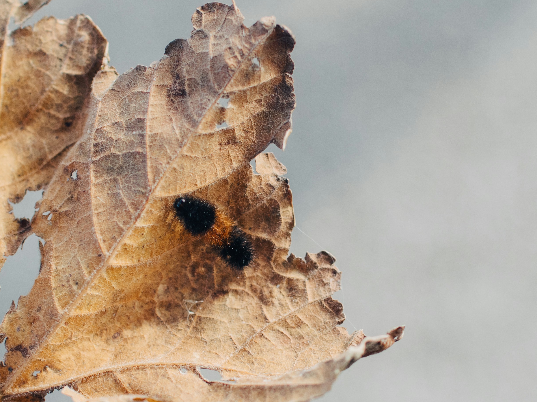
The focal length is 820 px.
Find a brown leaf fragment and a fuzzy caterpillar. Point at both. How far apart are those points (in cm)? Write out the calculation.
Brown leaf fragment: at (106, 228), depth: about 15.2 cm
Fuzzy caterpillar: at (214, 229), depth: about 15.3 cm
Offset in the image plane: about 2.0 cm
Depth offset = 15.3 - 15.2 = 0.1 cm
Total distance = sqrt(offset in the image plane^2 + depth offset^2) = sqrt(2.0^2 + 0.1^2) = 2.0 cm
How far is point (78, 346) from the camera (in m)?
0.152
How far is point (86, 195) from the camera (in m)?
0.152
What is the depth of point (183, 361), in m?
0.150
